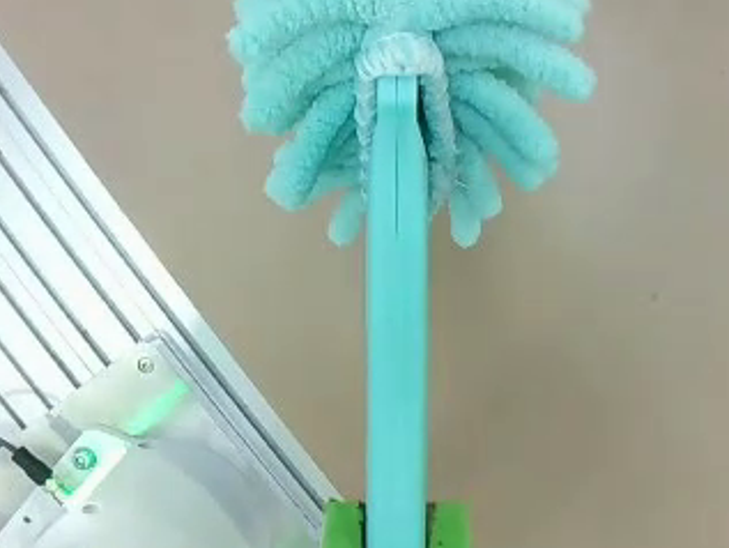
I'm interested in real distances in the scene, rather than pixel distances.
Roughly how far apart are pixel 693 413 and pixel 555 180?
0.131 metres

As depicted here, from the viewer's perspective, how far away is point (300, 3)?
0.130 meters

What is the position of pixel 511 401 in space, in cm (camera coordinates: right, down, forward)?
(7.0, 6.0, 39.1)

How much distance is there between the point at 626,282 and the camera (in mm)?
368

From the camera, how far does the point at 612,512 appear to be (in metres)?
0.397

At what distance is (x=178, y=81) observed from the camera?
13.91 inches

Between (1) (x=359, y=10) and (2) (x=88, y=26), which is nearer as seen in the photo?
(1) (x=359, y=10)

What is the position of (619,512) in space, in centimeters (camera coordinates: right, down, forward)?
(12.9, 11.8, 39.7)

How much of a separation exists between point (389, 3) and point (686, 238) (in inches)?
10.68

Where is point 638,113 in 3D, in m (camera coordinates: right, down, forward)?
(0.119, -0.070, 0.349)

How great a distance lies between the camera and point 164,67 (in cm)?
35.3

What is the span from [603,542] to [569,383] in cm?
9.1

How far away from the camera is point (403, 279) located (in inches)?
4.96

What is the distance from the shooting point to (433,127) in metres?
0.132

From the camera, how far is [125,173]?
1.198 ft

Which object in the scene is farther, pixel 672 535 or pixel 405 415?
pixel 672 535

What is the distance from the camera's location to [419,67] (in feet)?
0.414

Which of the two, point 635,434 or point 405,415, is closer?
point 405,415

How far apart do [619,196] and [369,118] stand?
255 mm

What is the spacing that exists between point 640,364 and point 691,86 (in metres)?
0.129
